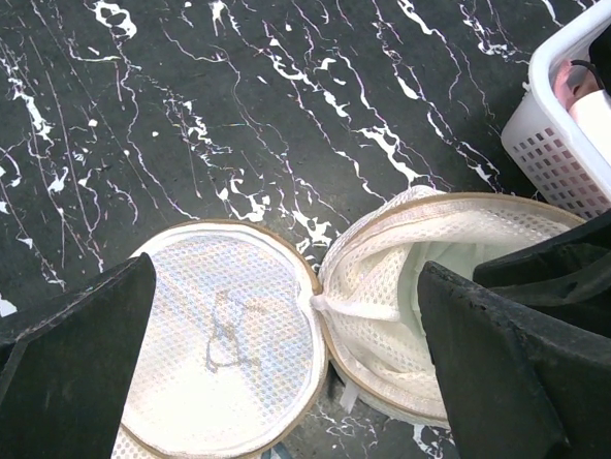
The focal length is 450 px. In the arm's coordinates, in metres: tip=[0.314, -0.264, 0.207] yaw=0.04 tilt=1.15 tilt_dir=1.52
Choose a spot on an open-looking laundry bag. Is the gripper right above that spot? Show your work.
Open-looking laundry bag: pixel (240, 339)
Spot straight below the gripper: (239, 305)
Offset right in the picture ≈ 0.001 m
Offset up in the picture ≈ -0.023 m
Picture right, in the arm's axes = (cos(yaw), sin(yaw)) = (cos(0.04), sin(0.04)) = (0.999, 0.040)
Picture up, in the arm's axes = (-sin(yaw), cos(yaw)) = (-0.040, 0.999)
Move = offset right · picture right + offset up · picture up = 0.001 · (0.999, 0.040) + (-0.023) · (-0.040, 0.999) = (0.002, -0.023) m
Target = tip + move = (0.314, -0.264) + (0.002, -0.023) = (0.316, -0.287) m
Distance to move = √(0.002² + (-0.023)²) = 0.023 m
Lined up (within 0.02 m)? 0.023 ≥ 0.02, so no
